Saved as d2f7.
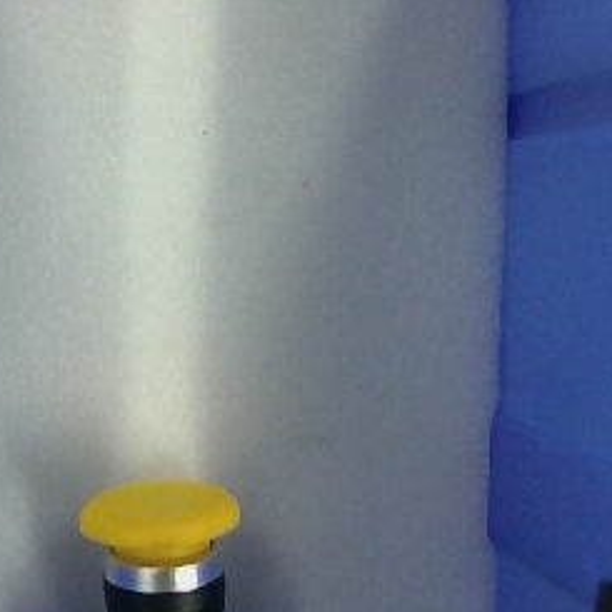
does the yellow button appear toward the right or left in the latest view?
Left
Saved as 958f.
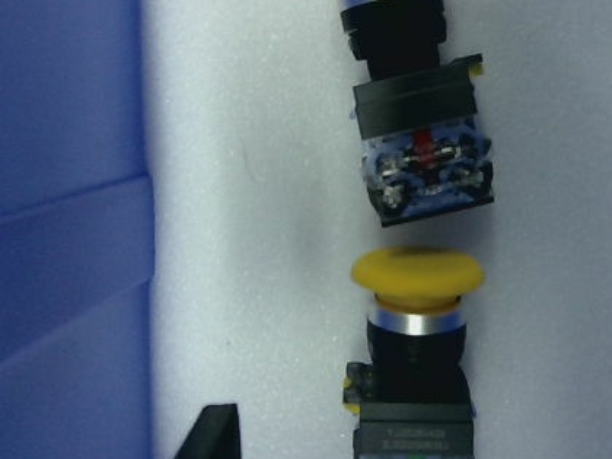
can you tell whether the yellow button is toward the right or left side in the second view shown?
Right
